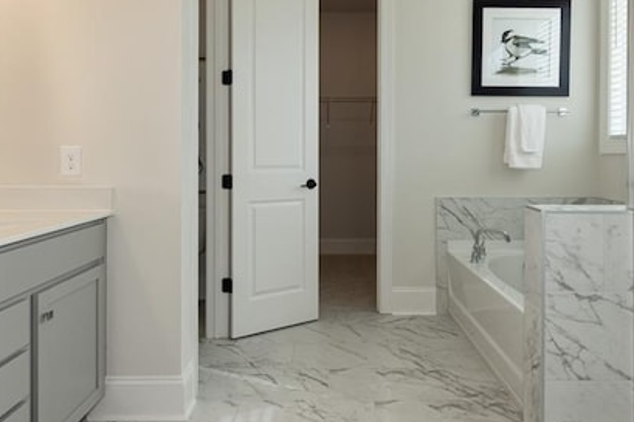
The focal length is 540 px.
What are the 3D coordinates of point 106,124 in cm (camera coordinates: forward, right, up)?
(210, -82, 34)

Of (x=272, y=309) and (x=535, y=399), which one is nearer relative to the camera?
(x=535, y=399)

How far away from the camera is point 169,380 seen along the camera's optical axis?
2.19m

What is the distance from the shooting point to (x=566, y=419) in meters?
1.73

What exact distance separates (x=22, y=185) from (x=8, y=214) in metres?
0.14

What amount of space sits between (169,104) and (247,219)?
112cm

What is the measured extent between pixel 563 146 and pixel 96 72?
2.80m

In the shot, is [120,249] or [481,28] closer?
[120,249]

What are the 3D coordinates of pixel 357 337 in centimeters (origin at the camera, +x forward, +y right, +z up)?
(312, 23, -71)

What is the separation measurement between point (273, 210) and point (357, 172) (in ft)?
8.95

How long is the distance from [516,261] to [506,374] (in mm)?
985

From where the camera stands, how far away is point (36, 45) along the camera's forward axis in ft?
6.81

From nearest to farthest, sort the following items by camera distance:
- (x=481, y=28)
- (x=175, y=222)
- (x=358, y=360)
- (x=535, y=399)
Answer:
(x=535, y=399), (x=175, y=222), (x=358, y=360), (x=481, y=28)

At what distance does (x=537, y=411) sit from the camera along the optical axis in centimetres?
178

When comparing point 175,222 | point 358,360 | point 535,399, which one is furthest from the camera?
point 358,360

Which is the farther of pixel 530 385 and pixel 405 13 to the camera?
pixel 405 13

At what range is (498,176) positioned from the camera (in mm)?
3475

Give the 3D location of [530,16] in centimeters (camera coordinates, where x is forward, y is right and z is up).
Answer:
(332, 136, 124)

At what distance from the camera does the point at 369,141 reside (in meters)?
5.75

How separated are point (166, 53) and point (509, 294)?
186 cm

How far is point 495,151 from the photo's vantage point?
346cm

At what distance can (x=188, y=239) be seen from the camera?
2249 mm

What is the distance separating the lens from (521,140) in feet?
10.9
